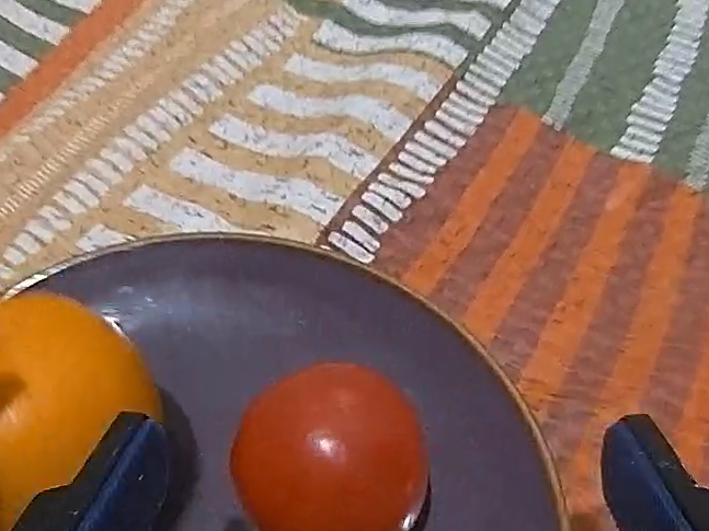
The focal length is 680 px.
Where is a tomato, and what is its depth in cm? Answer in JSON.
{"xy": [330, 461], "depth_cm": 13.8}
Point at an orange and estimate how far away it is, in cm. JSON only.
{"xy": [23, 406], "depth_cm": 13.0}
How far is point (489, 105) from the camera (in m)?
0.267
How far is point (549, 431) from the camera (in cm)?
17.7
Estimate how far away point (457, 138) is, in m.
0.255
